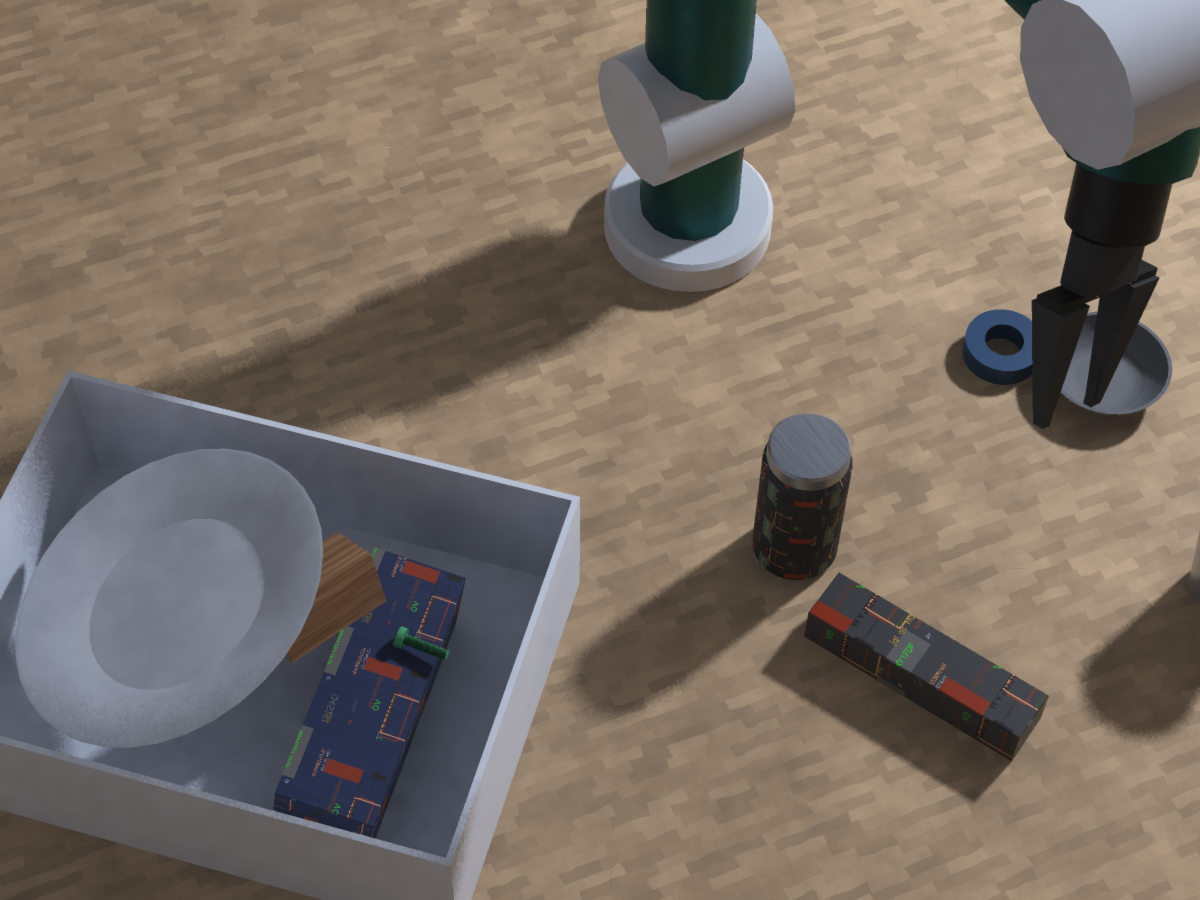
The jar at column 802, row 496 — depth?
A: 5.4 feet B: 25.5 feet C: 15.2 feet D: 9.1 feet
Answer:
A: 5.4 feet
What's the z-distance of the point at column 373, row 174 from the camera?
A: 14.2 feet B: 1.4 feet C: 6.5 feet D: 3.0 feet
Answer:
C: 6.5 feet
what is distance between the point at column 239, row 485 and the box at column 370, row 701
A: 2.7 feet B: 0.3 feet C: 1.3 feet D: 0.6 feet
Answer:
D: 0.6 feet
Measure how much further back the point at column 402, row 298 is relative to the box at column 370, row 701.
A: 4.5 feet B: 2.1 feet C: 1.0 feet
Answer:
C: 1.0 feet
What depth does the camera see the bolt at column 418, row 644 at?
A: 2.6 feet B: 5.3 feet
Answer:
B: 5.3 feet
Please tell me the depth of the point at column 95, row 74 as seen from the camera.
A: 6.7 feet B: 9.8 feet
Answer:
A: 6.7 feet
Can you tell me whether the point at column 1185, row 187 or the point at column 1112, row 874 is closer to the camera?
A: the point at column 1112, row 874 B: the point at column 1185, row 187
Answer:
A: the point at column 1112, row 874
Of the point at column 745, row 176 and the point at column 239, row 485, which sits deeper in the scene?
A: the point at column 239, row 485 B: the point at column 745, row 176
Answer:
B: the point at column 745, row 176
